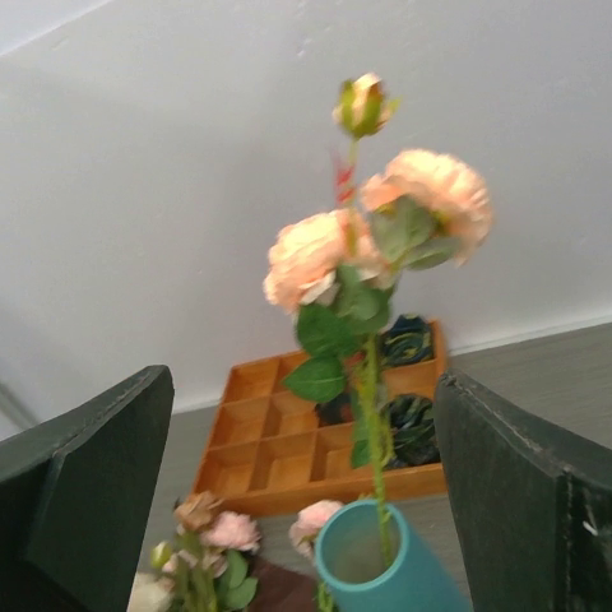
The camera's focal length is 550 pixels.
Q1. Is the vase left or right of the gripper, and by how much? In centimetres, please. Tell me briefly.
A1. About 7.0 cm to the right, I think.

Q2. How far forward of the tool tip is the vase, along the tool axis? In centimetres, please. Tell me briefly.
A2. Approx. 1.3 cm.

